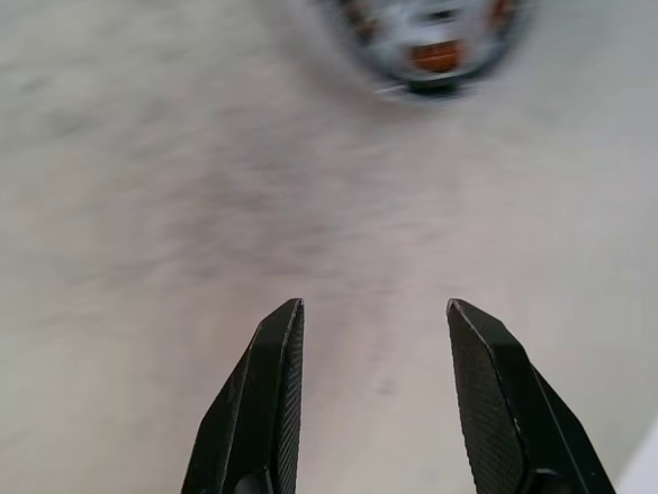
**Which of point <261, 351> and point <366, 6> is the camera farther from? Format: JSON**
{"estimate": "point <366, 6>"}

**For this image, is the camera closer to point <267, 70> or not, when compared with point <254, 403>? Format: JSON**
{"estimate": false}

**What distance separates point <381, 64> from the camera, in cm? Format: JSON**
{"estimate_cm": 13.9}

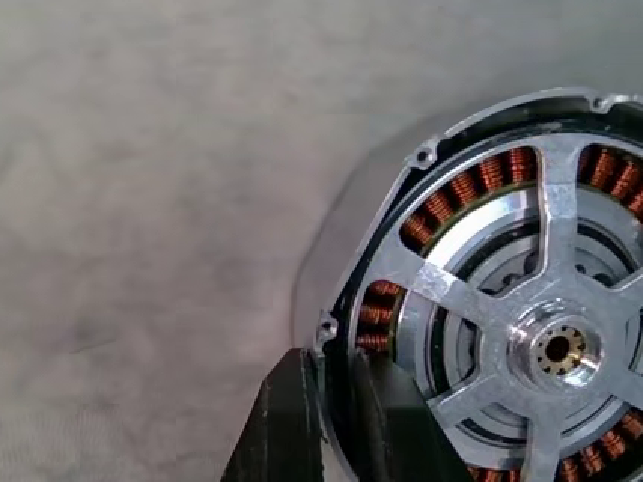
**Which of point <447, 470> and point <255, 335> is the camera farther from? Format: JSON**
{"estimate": "point <255, 335>"}

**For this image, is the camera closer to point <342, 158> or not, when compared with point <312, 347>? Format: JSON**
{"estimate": false}

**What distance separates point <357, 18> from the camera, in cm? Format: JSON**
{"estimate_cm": 12.4}

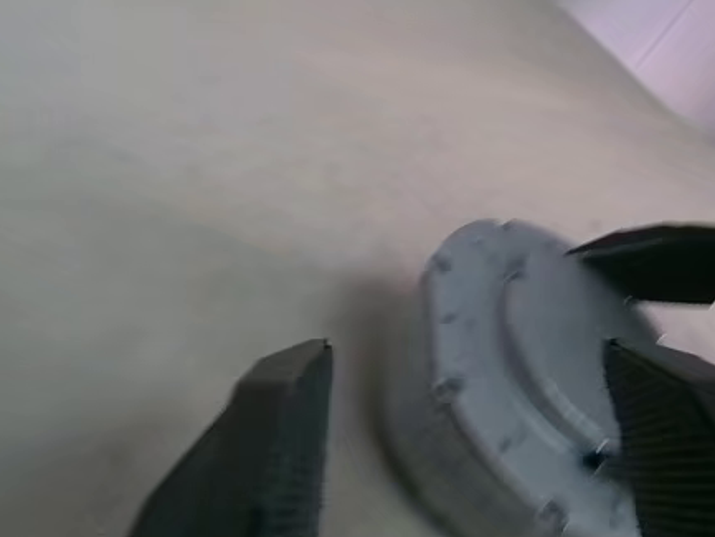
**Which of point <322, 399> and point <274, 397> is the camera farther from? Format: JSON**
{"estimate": "point <322, 399>"}

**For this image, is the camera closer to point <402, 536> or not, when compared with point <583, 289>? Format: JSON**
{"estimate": true}

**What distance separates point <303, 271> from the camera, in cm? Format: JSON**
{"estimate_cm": 21.0}

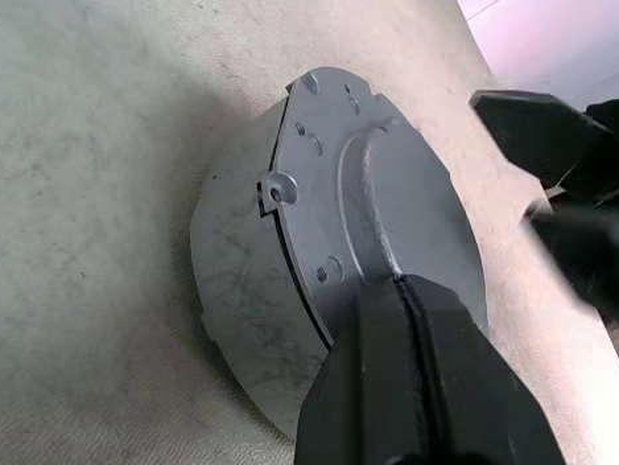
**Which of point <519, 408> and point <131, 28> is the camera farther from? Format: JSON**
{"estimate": "point <131, 28>"}

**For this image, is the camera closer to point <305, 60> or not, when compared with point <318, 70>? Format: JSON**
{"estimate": false}

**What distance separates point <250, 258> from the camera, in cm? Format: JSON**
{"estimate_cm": 10.0}

